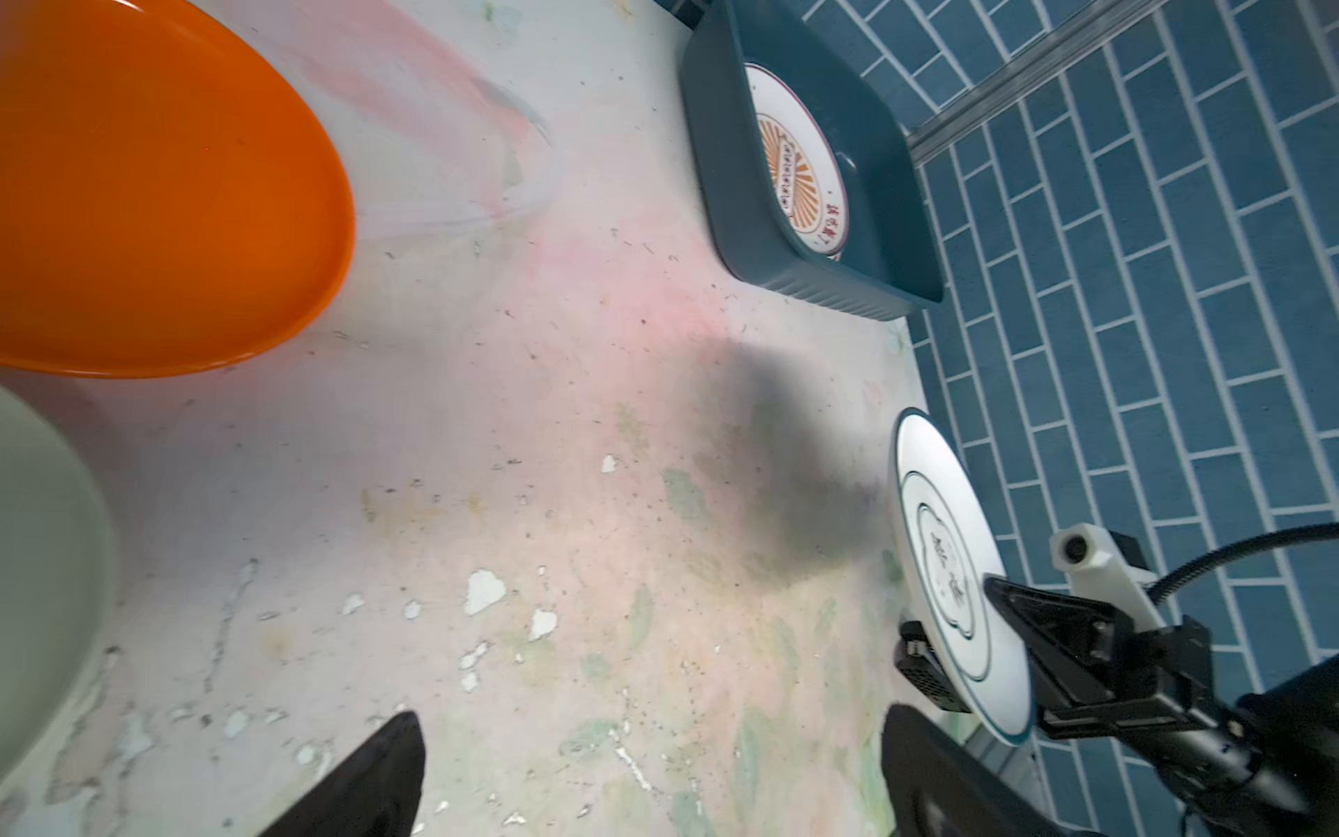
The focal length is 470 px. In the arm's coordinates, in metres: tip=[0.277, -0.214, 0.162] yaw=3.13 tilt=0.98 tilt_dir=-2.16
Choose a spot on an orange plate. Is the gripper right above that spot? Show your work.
Orange plate: at (145, 203)
Where the gripper would land: (427, 670)
Error right in the picture ≈ -0.121 m
Error up in the picture ≈ 0.162 m
Picture right, in the arm's axes = (cos(yaw), sin(yaw)) = (cos(3.13), sin(3.13)) = (-1.000, 0.012)
Picture up, in the arm's axes = (-sin(yaw), cos(yaw)) = (-0.012, -1.000)
Move = error right × picture right + error up × picture up = -0.121 × (-1.000, 0.012) + 0.162 × (-0.012, -1.000) = (0.119, -0.163) m
Target = tip + move = (0.277, -0.214) + (0.119, -0.163) = (0.396, -0.377) m
Distance to move = √(0.119² + (-0.163)²) = 0.202 m
Lined up (within 0.02 m)? 0.202 ≥ 0.02, so no
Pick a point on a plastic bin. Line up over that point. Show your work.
Plastic bin: at (731, 217)
Where the gripper would land: (427, 670)
Error right in the picture ≈ 0.179 m
Error up in the picture ≈ 0.304 m
Picture right, in the arm's axes = (cos(yaw), sin(yaw)) = (cos(3.13), sin(3.13)) = (-1.000, 0.012)
Picture up, in the arm's axes = (-sin(yaw), cos(yaw)) = (-0.012, -1.000)
Move = error right × picture right + error up × picture up = 0.179 × (-1.000, 0.012) + 0.304 × (-0.012, -1.000) = (-0.183, -0.302) m
Target = tip + move = (0.277, -0.214) + (-0.183, -0.302) = (0.094, -0.516) m
Distance to move = √((-0.183)² + (-0.302)²) = 0.353 m
Lined up already (within 0.02 m)? 0.353 ≥ 0.02, so no
